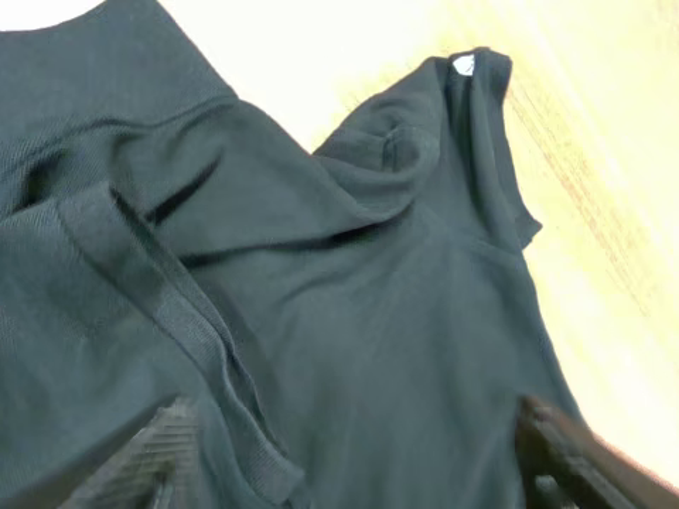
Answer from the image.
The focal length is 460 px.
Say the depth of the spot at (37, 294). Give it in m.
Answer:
0.143 m
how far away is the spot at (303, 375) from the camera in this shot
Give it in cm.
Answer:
22.2 cm
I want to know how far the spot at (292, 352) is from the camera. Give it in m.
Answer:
0.222 m
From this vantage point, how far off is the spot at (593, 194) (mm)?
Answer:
384 mm
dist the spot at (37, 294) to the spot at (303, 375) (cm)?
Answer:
11.8 cm
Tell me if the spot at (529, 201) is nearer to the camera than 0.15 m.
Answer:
No
